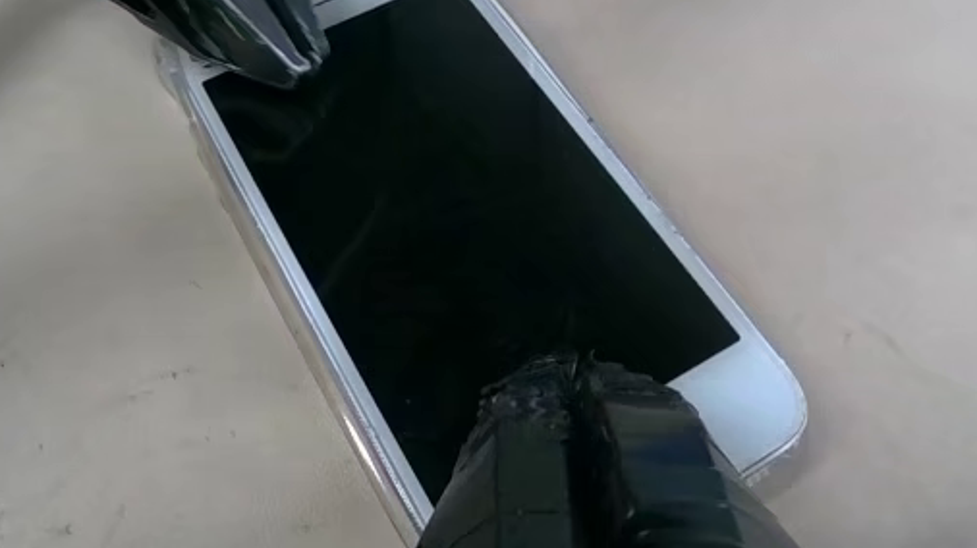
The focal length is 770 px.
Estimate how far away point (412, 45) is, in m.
0.140
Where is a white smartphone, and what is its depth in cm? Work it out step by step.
Pixel: (445, 226)
Edge pixels: (301, 345), (628, 170)
Span in pixels = sqrt((628 - 301)^2 + (345 - 170)^2) = 371 px
Real span ≈ 6.2 cm
Distance = focal length * real span / span in pixels = 770 * 6.2 / 371 = 12.9 cm
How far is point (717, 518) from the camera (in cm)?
6.3
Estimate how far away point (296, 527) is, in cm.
11.4
